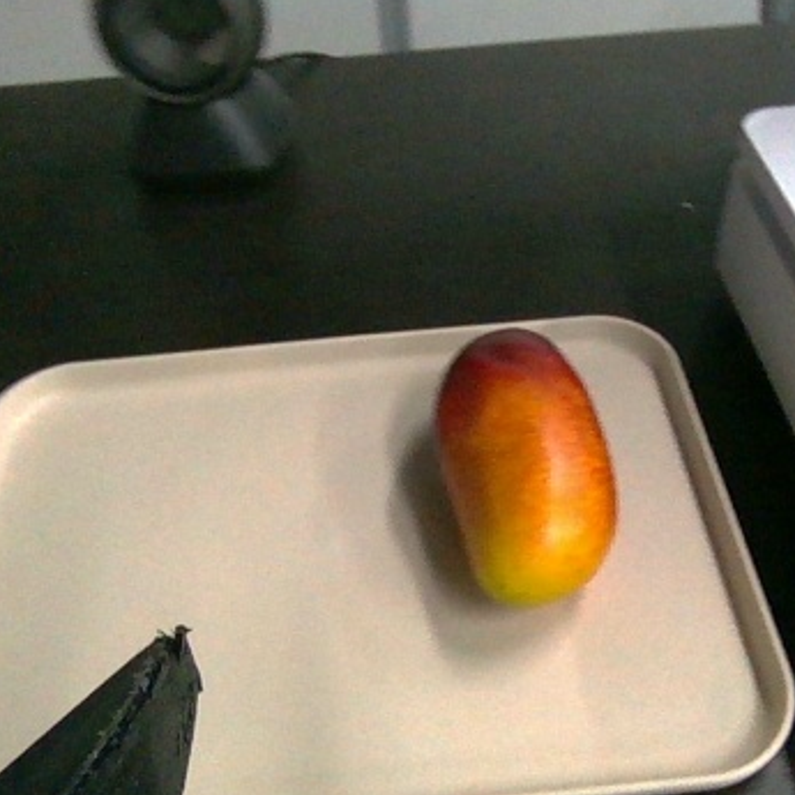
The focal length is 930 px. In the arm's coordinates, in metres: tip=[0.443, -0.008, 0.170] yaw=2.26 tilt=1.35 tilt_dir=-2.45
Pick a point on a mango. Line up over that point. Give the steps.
Mango: at (526, 464)
Where the gripper would land: below the image
Offset right in the image ≈ 0.003 m
Offset up in the image ≈ 0.163 m
Image right, in the arm's axes = (cos(yaw), sin(yaw)) = (cos(2.26), sin(2.26)) = (-0.636, 0.772)
Image up, in the arm's axes = (-sin(yaw), cos(yaw)) = (-0.772, -0.636)
Move = offset right · image right + offset up · image up = 0.003 · (-0.636, 0.772) + 0.163 · (-0.772, -0.636) = (-0.128, -0.101) m
New position = tip + move = (0.443, -0.008) + (-0.128, -0.101) = (0.315, -0.109) m
Distance to move = √((-0.128)² + (-0.101)²) = 0.163 m
Lined up already (within 0.02 m)? 0.163 ≥ 0.02, so no
